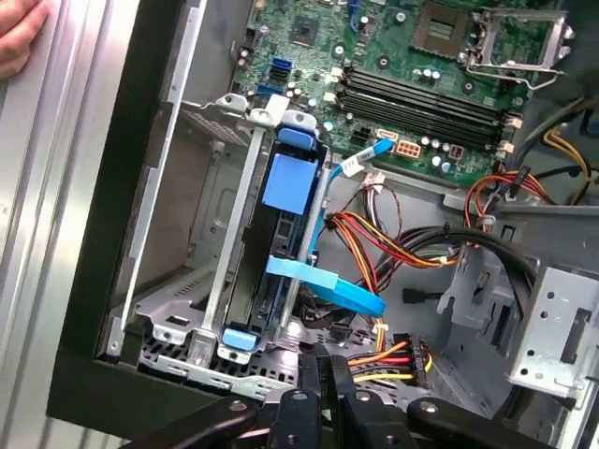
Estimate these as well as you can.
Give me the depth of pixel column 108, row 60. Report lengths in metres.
0.340 m.
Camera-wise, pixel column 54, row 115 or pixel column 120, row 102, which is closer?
Pixel column 120, row 102.
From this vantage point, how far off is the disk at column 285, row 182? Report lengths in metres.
0.183 m.
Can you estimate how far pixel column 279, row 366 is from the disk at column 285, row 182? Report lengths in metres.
0.100 m.
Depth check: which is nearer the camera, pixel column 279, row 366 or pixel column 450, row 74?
Pixel column 279, row 366.
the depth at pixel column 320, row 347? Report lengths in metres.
0.168 m.
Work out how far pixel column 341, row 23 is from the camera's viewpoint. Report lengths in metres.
0.313 m.
